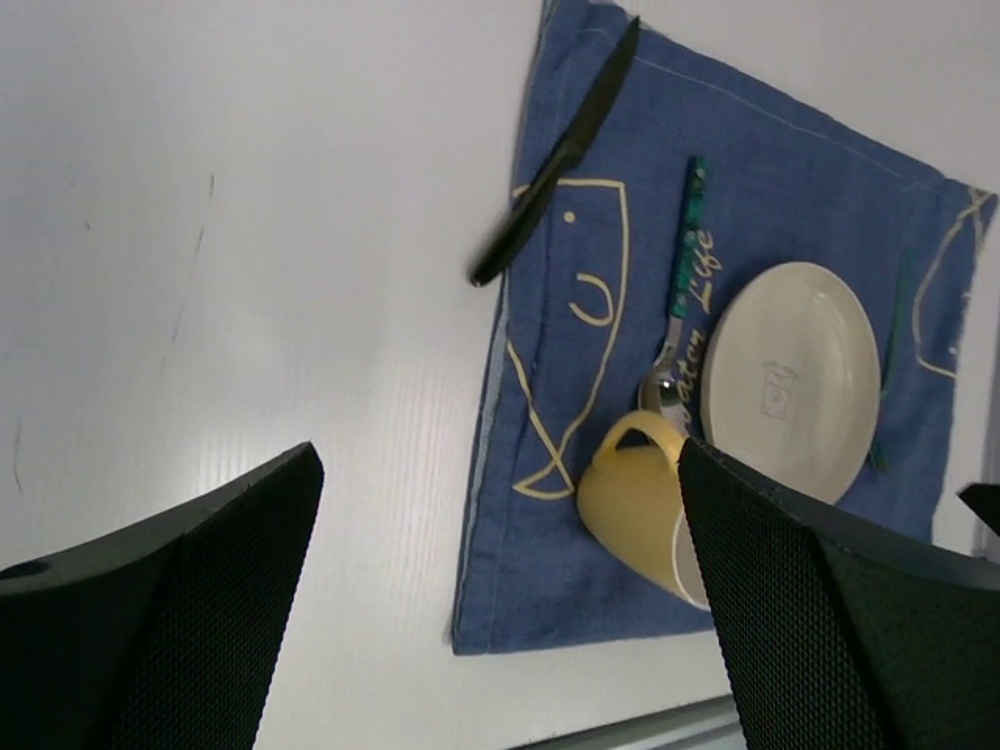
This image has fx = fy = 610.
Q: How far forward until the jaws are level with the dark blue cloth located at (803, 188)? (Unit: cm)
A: 34.6cm
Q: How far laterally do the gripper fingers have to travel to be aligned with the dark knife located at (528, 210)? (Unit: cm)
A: Right by 1.7cm
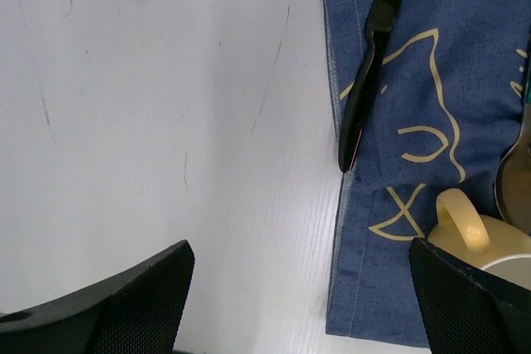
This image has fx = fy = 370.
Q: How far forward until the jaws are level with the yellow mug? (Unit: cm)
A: 4.4cm
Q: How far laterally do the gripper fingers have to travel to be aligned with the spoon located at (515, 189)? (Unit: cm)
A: Right by 15.5cm
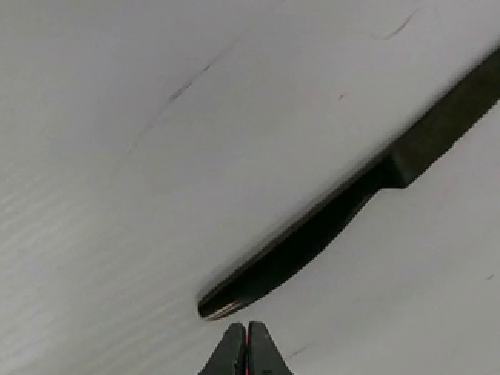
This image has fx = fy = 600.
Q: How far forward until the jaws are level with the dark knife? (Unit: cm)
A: 12.4cm
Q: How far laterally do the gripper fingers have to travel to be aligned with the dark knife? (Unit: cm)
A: Right by 7.5cm
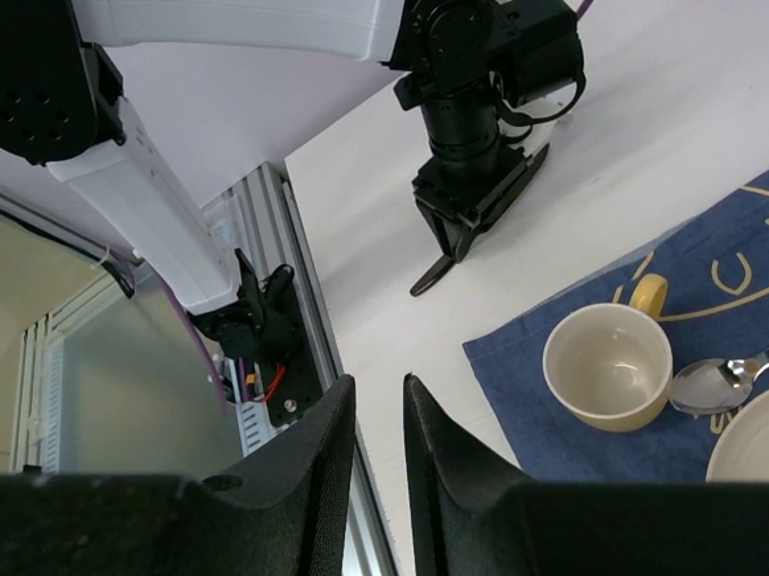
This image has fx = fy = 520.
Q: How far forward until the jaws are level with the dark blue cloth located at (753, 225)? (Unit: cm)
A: 24.4cm
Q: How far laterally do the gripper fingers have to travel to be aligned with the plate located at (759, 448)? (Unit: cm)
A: Right by 26.2cm
